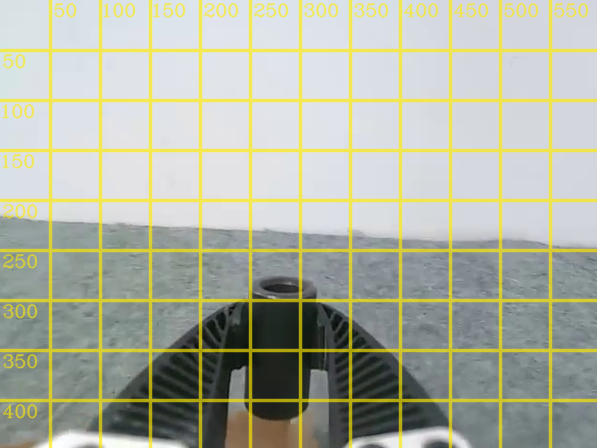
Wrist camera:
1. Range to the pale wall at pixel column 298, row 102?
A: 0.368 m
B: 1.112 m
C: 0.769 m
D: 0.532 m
A: 0.368 m
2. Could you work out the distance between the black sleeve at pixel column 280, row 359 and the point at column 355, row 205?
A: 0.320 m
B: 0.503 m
A: 0.320 m
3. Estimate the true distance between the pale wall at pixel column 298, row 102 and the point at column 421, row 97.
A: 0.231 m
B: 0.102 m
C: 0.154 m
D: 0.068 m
B: 0.102 m
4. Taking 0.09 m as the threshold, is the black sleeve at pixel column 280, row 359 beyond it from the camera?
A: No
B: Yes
B: Yes
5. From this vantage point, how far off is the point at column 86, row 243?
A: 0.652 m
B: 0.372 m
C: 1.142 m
B: 0.372 m
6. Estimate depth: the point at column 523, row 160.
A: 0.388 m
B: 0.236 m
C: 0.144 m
A: 0.388 m
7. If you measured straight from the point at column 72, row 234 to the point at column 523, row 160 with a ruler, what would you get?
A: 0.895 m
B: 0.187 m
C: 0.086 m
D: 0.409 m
D: 0.409 m
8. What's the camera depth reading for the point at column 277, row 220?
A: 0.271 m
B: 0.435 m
B: 0.435 m
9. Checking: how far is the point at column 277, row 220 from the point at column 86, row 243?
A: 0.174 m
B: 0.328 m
A: 0.174 m
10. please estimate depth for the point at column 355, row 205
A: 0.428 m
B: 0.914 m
A: 0.428 m
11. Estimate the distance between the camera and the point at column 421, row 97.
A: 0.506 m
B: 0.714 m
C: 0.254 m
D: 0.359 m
D: 0.359 m
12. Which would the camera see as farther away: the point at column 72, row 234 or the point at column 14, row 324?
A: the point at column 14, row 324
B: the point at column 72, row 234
B: the point at column 72, row 234
